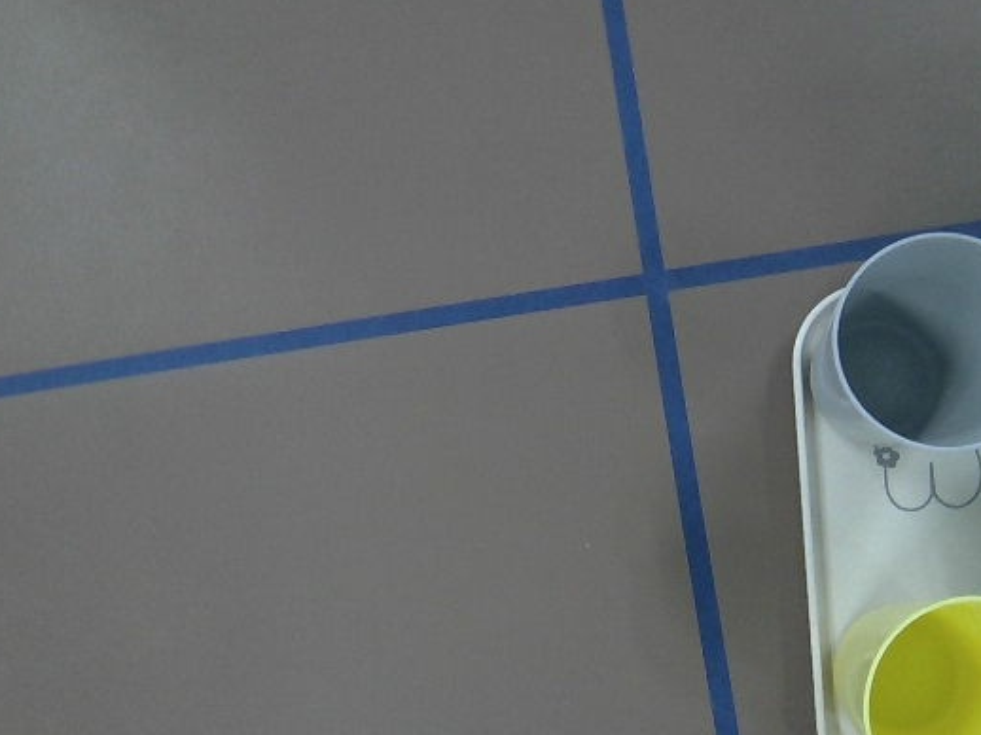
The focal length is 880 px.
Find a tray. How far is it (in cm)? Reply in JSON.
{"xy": [843, 548], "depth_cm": 38.8}
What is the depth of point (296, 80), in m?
0.434
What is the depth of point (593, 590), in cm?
39.6
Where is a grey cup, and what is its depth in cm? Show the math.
Position in the image: (942, 340)
Endpoints: (945, 233), (945, 448)
Size in the image = 448 − 233 = 215 px
Real size ≈ 8.5 cm
Distance = focal length × real size ÷ size in the image = 880 × 8.5 ÷ 215 = 34.8 cm
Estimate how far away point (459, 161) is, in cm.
42.3
